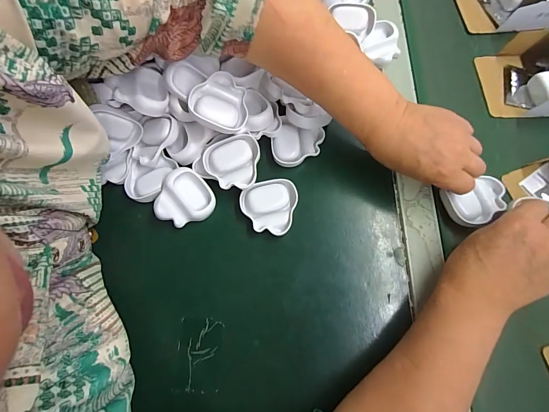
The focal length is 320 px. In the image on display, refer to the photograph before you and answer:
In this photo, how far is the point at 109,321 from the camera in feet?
0.863

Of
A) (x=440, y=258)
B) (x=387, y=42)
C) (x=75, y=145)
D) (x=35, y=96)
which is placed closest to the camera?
(x=35, y=96)

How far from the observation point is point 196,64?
33.6cm

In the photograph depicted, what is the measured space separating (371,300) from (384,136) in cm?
16.8

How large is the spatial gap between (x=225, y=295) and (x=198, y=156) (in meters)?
0.159

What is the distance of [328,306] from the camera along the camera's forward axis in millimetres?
333

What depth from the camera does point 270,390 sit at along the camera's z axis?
0.306 metres

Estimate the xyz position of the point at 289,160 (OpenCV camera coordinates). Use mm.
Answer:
(17, -53, 367)

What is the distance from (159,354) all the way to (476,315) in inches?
11.45

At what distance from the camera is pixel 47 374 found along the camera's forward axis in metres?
0.198

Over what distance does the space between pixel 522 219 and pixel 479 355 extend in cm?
12.2

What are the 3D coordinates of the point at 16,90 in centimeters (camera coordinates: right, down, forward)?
(-14.6, -6.5, 17.7)

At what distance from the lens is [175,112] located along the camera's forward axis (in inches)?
13.93

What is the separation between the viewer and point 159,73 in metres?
0.356

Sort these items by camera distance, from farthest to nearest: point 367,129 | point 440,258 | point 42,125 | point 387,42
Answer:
point 387,42 > point 440,258 > point 367,129 > point 42,125

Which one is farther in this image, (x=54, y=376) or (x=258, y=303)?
(x=258, y=303)

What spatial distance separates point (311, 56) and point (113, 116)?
21.6 centimetres

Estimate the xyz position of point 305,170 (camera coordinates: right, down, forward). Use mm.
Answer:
(39, -43, 393)

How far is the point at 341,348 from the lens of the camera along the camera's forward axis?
0.317m

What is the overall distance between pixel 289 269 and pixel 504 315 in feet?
0.625

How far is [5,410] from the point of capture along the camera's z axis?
15.5cm

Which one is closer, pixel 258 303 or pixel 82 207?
pixel 82 207

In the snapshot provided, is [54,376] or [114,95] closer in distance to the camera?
[54,376]
